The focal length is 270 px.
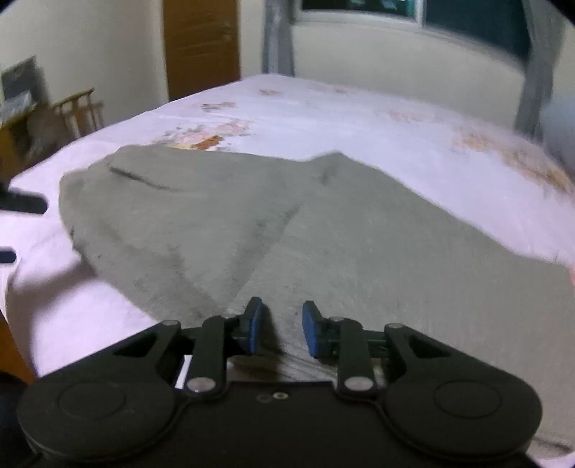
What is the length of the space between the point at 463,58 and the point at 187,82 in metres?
2.169

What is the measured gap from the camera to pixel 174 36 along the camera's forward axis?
1669 mm

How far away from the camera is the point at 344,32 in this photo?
4.155 feet

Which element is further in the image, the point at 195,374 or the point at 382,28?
the point at 382,28

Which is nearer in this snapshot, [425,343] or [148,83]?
[425,343]

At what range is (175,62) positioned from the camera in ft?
6.057

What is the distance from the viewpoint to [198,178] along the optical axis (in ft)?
0.825

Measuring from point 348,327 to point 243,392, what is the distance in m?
0.050

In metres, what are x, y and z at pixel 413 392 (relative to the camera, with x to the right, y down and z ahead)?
(0.030, 0.034, 0.051)

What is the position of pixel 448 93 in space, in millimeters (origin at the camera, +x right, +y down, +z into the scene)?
(999, -933, 1197)

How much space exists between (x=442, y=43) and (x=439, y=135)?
121.2 centimetres

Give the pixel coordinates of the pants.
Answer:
(287, 223)

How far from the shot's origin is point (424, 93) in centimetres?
127.5

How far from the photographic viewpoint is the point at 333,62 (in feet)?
4.641

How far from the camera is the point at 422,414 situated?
43 mm

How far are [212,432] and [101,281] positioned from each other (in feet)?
0.644

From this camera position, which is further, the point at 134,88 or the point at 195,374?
the point at 134,88

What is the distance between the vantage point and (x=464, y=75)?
3.535 ft
